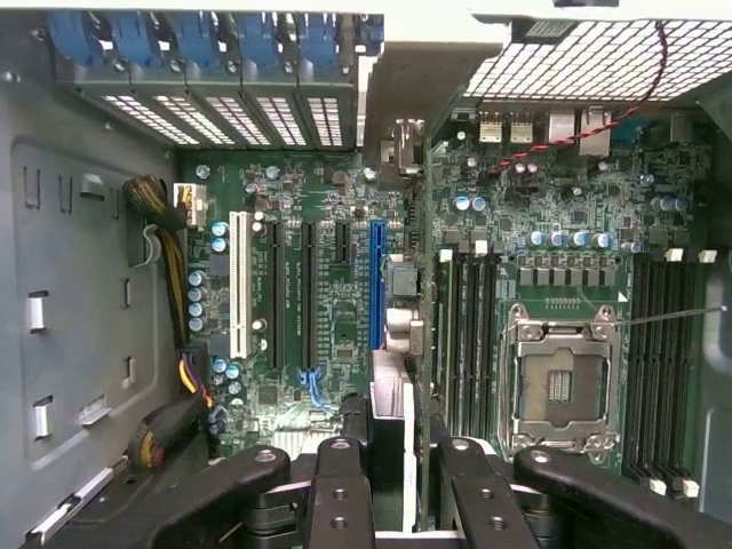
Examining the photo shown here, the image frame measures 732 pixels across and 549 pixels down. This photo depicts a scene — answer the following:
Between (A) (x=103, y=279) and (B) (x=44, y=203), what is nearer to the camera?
(B) (x=44, y=203)

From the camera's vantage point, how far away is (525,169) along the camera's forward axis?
268mm

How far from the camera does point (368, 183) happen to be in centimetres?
27.1

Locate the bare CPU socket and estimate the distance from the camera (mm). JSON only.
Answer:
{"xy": [561, 389], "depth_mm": 279}

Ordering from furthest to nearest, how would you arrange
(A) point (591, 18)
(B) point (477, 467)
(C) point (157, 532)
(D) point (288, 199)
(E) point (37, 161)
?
(D) point (288, 199), (E) point (37, 161), (A) point (591, 18), (B) point (477, 467), (C) point (157, 532)

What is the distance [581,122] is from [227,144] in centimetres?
19.7

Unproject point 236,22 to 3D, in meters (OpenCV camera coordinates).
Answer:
(-0.039, -0.079, 0.136)

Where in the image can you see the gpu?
(396, 333)

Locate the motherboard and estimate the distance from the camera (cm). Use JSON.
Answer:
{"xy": [309, 286], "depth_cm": 27.3}

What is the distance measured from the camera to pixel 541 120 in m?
0.25

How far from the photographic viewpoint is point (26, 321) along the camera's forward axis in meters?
0.15

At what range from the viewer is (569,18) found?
4.86 inches

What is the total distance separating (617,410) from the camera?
28.3cm

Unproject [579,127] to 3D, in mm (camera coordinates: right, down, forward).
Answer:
(117, -84, 244)

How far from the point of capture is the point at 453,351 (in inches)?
10.86

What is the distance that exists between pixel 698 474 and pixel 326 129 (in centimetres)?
31.0

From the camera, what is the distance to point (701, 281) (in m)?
0.28

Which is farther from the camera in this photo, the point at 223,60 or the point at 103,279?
the point at 103,279

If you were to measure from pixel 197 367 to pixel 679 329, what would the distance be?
0.963 feet

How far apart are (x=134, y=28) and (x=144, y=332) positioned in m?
0.15
